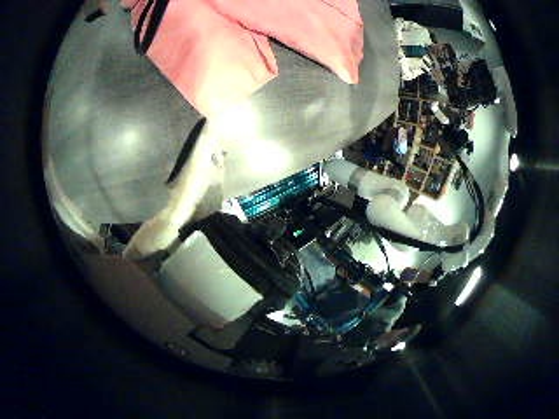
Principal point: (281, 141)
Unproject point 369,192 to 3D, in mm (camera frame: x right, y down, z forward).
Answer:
(275, 162, 349)

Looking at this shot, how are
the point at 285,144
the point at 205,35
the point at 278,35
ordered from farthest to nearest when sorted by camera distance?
the point at 285,144, the point at 278,35, the point at 205,35

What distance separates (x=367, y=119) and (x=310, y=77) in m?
0.323

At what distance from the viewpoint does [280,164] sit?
0.974ft

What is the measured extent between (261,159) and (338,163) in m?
0.331

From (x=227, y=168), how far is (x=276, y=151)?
0.106 meters

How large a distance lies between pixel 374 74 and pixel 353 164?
0.360 metres

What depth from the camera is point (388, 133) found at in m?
1.383

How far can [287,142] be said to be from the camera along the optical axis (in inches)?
11.40

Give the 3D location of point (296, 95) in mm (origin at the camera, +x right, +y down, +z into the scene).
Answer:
(30, -97, 267)

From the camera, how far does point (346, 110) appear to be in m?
0.366

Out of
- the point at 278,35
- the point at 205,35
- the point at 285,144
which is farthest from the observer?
the point at 285,144

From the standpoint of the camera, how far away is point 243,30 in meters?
0.174

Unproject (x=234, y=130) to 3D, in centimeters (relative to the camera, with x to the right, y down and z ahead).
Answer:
(-8.3, -2.0, 22.6)

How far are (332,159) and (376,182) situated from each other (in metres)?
0.189

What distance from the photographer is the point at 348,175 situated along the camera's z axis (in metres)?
0.421

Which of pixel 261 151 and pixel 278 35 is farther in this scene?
pixel 261 151

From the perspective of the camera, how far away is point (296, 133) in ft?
0.967

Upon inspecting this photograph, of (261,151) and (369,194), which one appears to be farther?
(369,194)

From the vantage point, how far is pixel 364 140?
2.014m

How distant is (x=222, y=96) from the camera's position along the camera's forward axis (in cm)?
19.4

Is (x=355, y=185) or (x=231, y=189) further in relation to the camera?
(x=355, y=185)

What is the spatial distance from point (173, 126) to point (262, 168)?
0.187 meters
